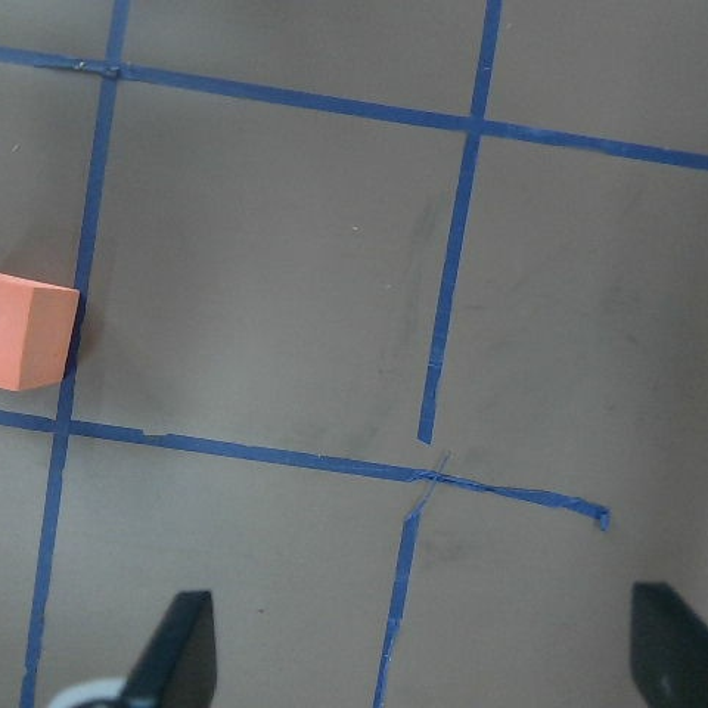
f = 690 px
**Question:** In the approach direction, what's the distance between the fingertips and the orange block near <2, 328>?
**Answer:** 0.25 metres

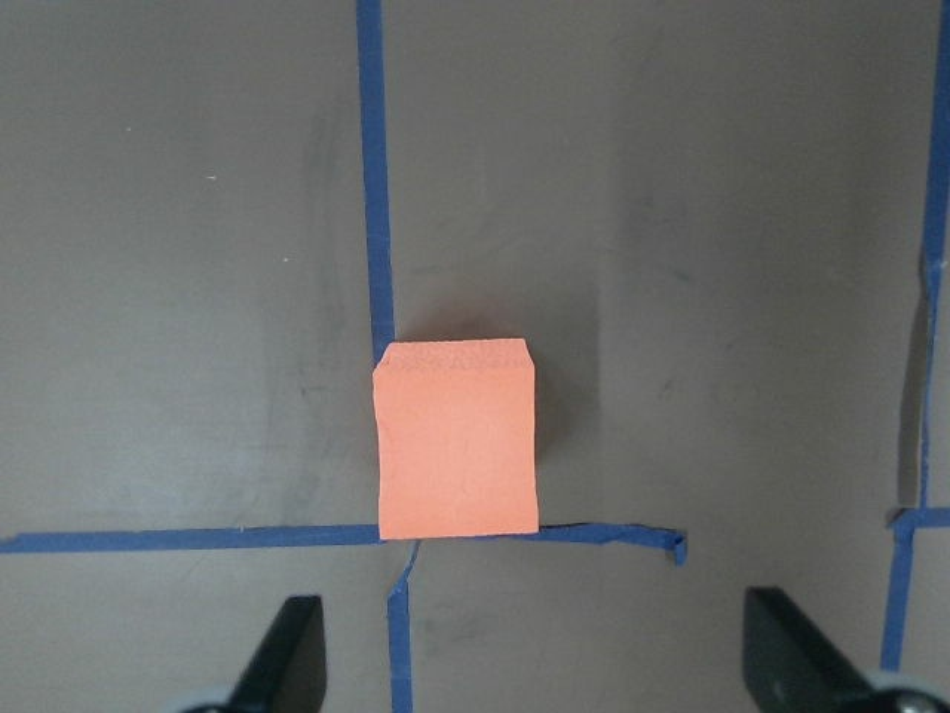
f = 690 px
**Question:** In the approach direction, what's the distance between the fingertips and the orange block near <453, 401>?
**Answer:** 0.09 metres

